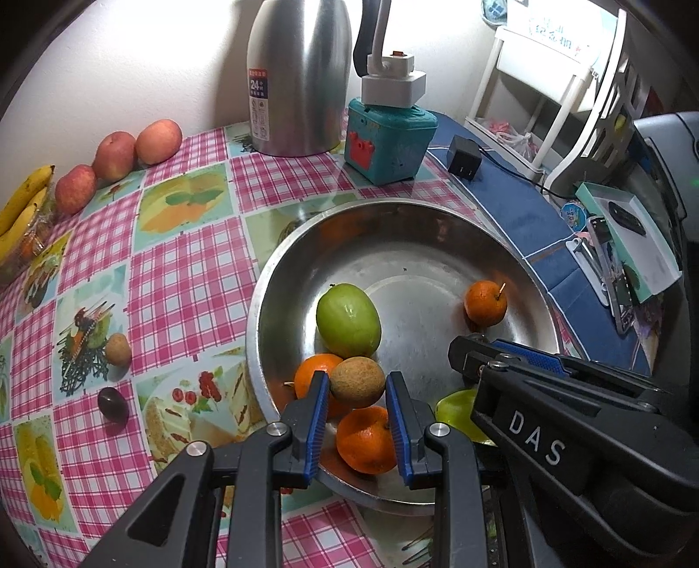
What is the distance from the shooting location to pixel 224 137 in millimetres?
302

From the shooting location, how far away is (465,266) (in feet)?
0.733

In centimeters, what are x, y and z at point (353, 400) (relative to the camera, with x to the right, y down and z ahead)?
(0.0, 4.1, 11.2)

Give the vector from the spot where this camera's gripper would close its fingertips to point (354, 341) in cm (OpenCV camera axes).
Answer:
(0.0, -1.6, 1.8)

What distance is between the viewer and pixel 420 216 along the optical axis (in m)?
0.217

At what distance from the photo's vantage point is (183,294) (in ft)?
0.589

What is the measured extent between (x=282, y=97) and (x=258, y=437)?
0.306 meters

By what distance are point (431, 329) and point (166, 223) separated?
265 mm

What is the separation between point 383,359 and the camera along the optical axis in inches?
7.02

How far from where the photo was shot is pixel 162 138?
23.5 centimetres

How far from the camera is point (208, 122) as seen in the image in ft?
0.992

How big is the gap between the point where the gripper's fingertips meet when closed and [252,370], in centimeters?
5.4

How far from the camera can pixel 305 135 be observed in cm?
26.5

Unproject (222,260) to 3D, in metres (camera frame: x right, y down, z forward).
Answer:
(-0.108, -0.039, 0.199)

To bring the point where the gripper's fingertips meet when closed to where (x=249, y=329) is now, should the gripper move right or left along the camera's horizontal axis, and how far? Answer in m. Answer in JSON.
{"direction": "left", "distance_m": 0.059}

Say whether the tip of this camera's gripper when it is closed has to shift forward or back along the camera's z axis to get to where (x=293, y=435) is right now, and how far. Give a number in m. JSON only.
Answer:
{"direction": "back", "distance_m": 0.057}

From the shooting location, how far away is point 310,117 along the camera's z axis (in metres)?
0.246

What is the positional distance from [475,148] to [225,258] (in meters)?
0.337

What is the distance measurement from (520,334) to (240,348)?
0.218 meters

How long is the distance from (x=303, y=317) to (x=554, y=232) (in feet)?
1.179

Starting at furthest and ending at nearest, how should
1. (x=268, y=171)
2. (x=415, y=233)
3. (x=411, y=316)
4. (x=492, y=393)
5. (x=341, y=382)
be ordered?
1. (x=268, y=171)
2. (x=415, y=233)
3. (x=411, y=316)
4. (x=341, y=382)
5. (x=492, y=393)

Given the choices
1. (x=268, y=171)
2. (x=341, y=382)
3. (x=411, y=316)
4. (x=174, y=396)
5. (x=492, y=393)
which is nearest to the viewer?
(x=492, y=393)

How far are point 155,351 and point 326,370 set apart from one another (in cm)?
13.2

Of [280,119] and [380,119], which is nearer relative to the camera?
[380,119]

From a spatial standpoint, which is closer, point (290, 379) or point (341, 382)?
point (341, 382)

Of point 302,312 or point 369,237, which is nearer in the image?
point 302,312

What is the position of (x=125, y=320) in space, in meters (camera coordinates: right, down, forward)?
(-0.188, 0.010, 0.161)
